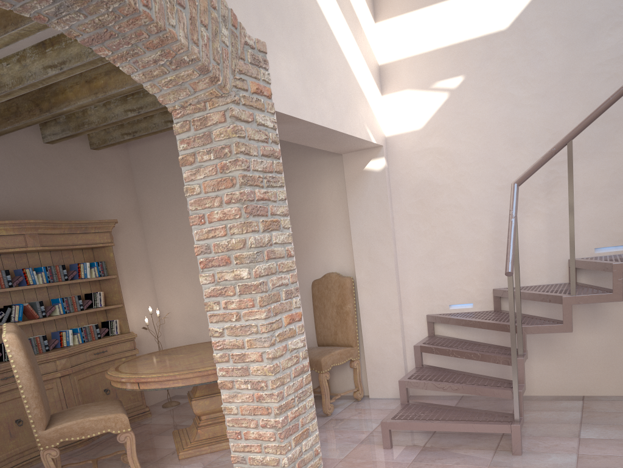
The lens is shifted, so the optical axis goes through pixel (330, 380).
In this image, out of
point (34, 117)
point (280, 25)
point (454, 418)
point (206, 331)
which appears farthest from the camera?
point (206, 331)

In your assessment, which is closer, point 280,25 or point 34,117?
point 280,25

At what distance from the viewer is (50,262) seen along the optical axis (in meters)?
5.05

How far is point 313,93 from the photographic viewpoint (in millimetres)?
3556

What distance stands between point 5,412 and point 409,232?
145 inches

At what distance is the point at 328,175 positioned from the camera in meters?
5.06

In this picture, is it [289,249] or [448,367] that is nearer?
[289,249]

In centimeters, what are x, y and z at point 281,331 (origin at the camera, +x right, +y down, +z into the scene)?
(-28, -28, 316)

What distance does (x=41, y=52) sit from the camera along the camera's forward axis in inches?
135

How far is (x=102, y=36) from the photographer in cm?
238

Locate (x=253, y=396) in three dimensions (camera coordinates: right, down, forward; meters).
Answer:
(-0.44, 0.09, 3.18)

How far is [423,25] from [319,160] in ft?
4.40

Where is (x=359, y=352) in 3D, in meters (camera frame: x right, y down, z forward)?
(0.28, -0.28, 5.24)

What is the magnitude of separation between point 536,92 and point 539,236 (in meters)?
1.07

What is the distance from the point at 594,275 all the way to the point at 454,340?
3.86 feet

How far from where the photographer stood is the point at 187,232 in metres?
5.90

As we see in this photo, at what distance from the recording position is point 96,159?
5.57 metres

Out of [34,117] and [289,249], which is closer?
[289,249]

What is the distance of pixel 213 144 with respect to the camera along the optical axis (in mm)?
2869

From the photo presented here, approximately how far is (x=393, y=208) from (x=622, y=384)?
2419 millimetres

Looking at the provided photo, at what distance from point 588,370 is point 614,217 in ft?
3.94

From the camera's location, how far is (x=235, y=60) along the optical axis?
2778 mm

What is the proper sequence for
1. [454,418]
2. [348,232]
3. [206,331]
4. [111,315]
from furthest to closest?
[206,331], [111,315], [348,232], [454,418]
